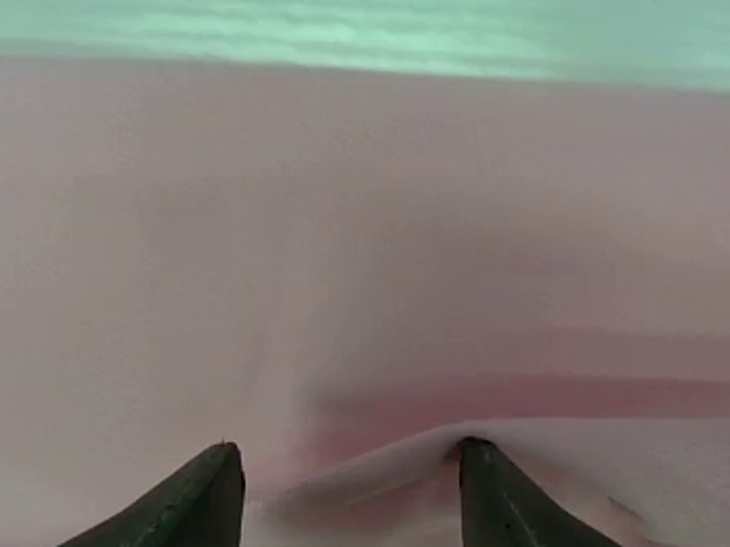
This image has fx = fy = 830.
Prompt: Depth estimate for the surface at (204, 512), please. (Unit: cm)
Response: Approximately 11.5 centimeters.

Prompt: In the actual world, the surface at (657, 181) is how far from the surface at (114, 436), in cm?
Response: I get 12.3 centimeters.

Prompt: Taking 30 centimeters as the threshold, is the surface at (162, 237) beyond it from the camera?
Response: No.

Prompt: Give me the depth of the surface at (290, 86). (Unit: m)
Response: 0.152 meters.

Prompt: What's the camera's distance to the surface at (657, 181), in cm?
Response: Estimated at 13.9 centimeters.

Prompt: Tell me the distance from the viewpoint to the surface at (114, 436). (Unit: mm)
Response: Somewhere near 180 millimeters.

